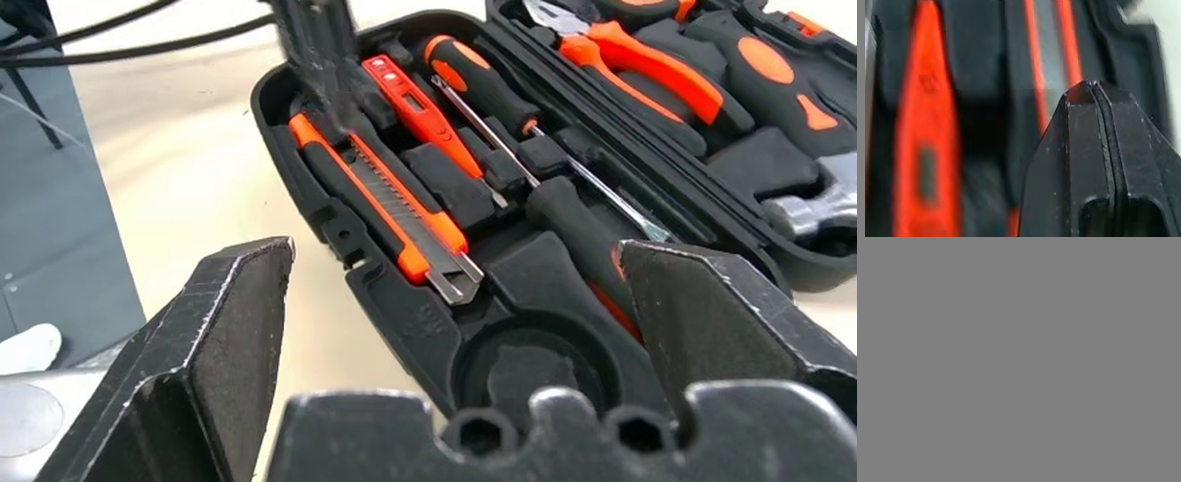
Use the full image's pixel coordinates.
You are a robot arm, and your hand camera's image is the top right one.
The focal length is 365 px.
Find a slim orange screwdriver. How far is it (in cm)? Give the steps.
Pixel: (921, 130)
Opposite edges: (897, 123), (957, 123)
Apparent span = 957 − 897 = 60 px
True span ≈ 1.8 cm
Depth = focal length × true span ÷ apparent span = 365 × 1.8 ÷ 60 = 10.9 cm
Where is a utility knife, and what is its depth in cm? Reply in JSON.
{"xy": [1037, 29], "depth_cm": 12.4}
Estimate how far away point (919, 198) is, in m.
0.10
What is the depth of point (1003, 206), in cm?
10.8
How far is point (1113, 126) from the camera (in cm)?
7.1
